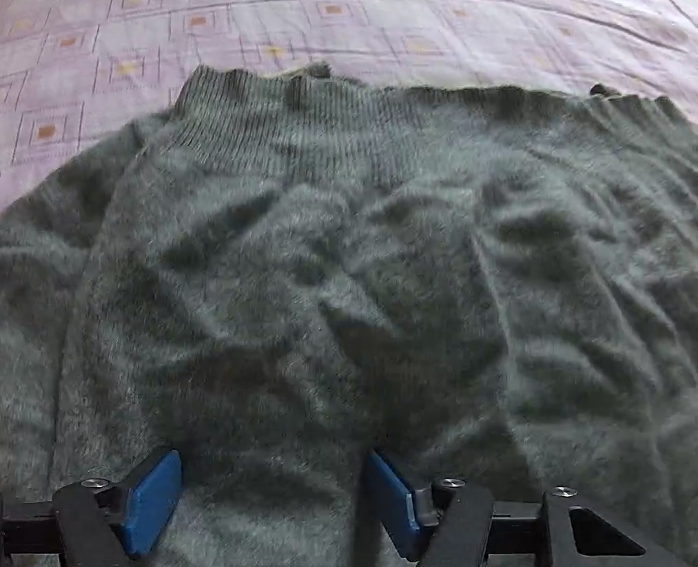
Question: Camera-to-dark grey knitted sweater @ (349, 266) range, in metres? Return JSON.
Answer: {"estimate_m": 0.177}

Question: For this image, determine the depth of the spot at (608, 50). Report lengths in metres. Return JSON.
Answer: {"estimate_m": 0.304}

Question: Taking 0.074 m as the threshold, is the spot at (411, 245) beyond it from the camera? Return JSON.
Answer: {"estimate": true}

